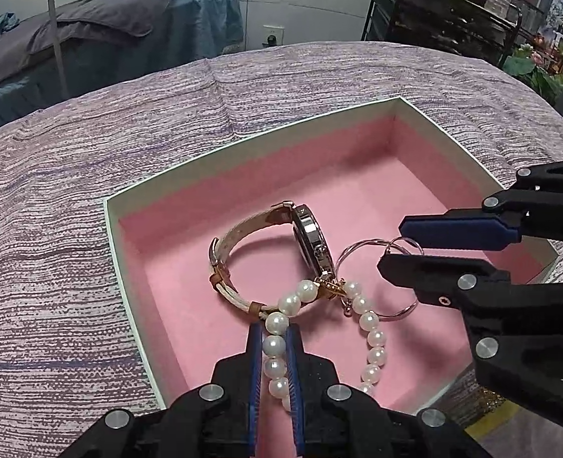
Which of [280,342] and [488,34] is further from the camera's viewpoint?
[488,34]

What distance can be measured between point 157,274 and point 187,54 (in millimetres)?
717

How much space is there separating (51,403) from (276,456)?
0.392ft

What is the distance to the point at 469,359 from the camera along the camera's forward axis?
0.319ft

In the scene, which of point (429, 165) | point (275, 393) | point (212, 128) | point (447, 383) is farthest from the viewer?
point (212, 128)

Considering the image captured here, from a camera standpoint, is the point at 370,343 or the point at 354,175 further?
the point at 354,175

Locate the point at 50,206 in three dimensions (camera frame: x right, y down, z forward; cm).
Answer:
(-17.4, -2.1, 18.5)

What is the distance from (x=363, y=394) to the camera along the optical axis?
0.239ft

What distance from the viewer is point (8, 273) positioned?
0.475 feet

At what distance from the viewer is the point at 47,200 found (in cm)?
18.7

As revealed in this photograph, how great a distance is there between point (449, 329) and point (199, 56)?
0.81 meters

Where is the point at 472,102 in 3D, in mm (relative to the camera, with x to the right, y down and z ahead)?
(220, -151, 285)

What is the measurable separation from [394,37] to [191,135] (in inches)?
28.04

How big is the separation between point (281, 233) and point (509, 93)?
420 mm

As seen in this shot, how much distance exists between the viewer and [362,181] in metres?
0.21

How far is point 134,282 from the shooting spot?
12.7 centimetres

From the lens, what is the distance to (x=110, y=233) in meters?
0.12

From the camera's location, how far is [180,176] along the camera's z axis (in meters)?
0.15

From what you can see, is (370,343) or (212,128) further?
(212,128)

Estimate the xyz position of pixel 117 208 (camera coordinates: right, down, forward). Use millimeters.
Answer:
(-83, -12, 141)

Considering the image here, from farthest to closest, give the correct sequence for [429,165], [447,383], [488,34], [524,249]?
[488,34] > [429,165] > [524,249] > [447,383]

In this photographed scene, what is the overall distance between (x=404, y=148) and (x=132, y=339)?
8.49 inches

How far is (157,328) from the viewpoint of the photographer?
129mm
